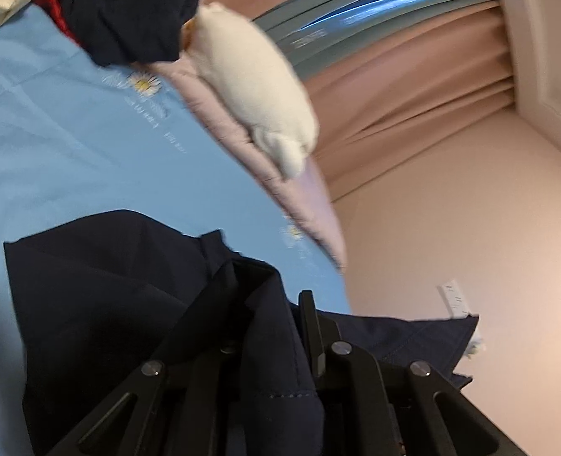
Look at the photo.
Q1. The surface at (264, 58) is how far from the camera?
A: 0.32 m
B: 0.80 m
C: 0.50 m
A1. C

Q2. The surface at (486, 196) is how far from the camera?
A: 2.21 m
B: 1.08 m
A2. B

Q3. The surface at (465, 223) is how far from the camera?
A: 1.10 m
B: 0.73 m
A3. A

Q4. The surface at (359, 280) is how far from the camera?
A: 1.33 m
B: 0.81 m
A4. A

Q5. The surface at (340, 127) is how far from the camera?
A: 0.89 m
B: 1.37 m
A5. B

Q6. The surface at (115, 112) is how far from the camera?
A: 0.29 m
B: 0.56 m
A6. A

